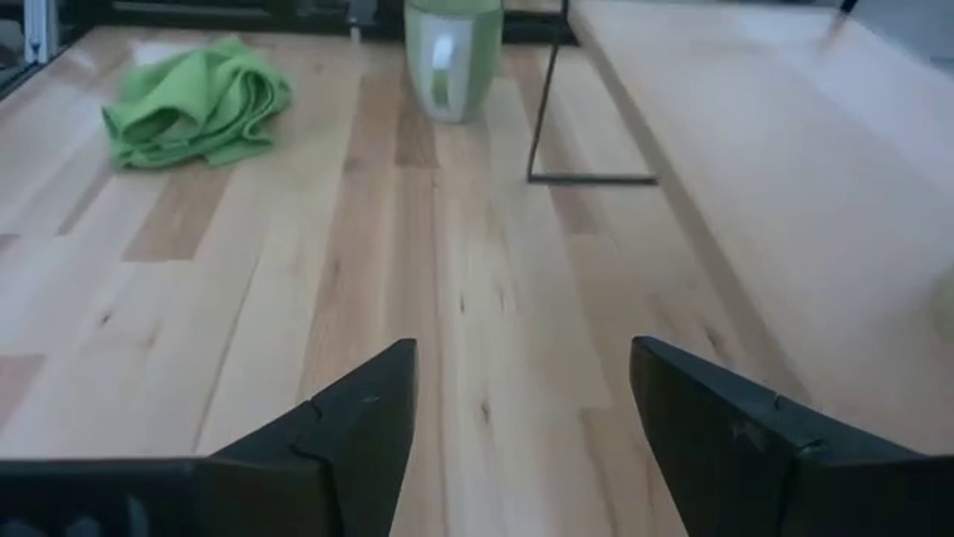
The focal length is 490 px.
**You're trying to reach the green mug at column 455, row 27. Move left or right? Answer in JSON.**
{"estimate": "left"}

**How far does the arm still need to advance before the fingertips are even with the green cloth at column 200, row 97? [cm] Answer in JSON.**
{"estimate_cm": 33.1}

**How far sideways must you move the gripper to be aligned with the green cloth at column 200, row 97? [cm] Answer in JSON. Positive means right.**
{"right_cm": -24.4}

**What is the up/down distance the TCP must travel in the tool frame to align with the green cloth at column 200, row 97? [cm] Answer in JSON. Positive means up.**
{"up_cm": 5.2}

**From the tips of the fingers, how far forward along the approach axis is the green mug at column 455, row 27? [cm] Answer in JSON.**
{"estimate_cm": 35.1}

